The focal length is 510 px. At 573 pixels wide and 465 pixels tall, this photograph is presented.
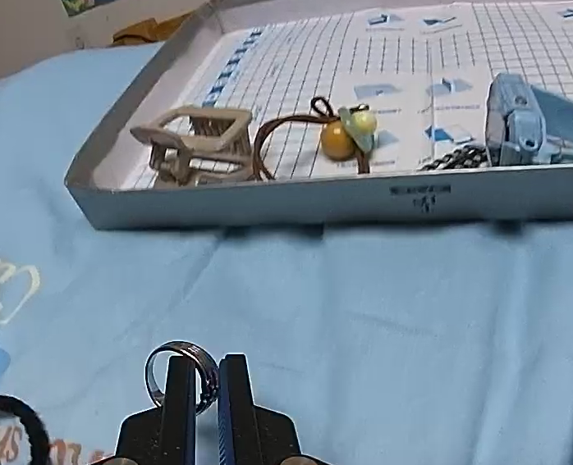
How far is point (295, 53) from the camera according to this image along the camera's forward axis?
34.3cm

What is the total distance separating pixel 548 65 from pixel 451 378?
0.719ft

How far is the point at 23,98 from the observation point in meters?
0.370

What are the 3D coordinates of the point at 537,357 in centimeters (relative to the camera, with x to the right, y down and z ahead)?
(7.5, 3.5, 13.3)

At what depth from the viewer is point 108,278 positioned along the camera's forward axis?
0.750ft

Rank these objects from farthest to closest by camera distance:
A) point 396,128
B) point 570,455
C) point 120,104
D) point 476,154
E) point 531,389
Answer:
point 120,104 > point 396,128 > point 476,154 > point 531,389 > point 570,455

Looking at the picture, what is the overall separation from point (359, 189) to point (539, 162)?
7.2 centimetres

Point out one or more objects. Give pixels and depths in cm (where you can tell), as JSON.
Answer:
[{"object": "small silver ring", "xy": [207, 377]}, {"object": "blue watch", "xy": [534, 120], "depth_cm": 17.3}, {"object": "beige clip", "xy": [194, 145], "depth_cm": 23.9}, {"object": "beaded cord", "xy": [346, 133]}, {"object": "grey tray", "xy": [424, 202], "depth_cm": 19.3}]

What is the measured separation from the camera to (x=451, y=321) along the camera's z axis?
155mm

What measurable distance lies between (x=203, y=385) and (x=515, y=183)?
0.131 metres

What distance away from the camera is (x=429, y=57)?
0.300m

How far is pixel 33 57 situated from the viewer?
1.305 metres

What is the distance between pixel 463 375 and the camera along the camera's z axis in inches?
5.31

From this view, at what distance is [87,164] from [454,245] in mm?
204

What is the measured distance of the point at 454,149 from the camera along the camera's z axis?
0.762 ft

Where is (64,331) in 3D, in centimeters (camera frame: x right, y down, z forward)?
(-9.6, 4.4, 20.3)

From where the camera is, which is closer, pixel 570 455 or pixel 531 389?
pixel 570 455

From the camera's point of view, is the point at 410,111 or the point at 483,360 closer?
the point at 483,360
